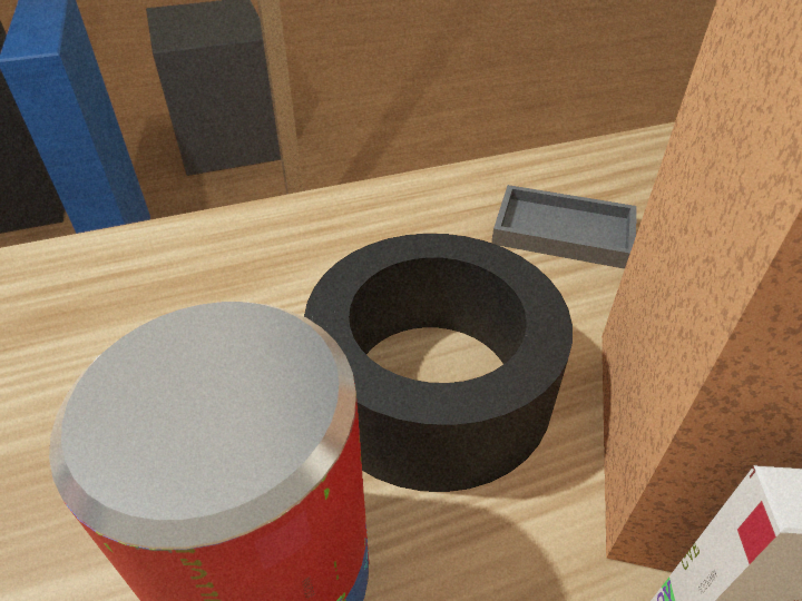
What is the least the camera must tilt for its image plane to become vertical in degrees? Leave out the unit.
43
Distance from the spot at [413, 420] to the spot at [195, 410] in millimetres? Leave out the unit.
92
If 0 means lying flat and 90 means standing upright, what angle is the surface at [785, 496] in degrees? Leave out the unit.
0
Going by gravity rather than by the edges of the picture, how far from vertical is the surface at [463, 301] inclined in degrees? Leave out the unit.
0
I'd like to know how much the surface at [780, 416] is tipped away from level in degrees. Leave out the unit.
90
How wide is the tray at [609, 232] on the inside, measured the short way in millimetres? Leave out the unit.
43
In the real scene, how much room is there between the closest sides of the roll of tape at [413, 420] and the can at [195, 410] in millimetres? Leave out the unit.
17
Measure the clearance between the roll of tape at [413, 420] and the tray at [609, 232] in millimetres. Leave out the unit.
60
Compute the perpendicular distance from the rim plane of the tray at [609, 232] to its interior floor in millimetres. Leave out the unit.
8
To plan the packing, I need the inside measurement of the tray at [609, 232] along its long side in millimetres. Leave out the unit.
75
